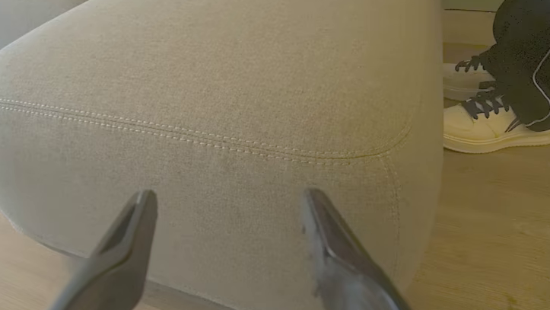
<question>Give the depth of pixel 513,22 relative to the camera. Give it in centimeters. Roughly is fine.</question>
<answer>about 73 centimetres</answer>
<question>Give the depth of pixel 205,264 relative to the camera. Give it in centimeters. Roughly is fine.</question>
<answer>about 39 centimetres</answer>
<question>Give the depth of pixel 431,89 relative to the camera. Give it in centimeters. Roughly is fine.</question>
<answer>about 39 centimetres</answer>
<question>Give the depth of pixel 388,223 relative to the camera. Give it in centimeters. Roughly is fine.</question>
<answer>about 32 centimetres</answer>
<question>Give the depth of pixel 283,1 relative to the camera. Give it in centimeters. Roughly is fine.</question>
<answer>about 46 centimetres</answer>
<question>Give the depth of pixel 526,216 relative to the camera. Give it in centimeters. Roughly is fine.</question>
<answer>about 70 centimetres</answer>
